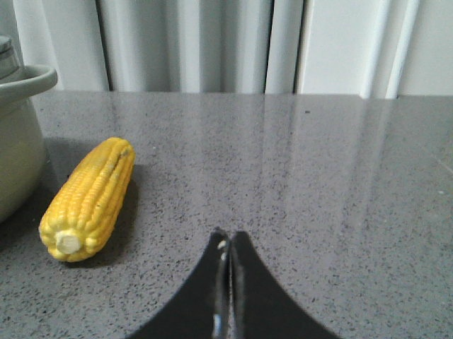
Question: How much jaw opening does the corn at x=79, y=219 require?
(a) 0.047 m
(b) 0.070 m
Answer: a

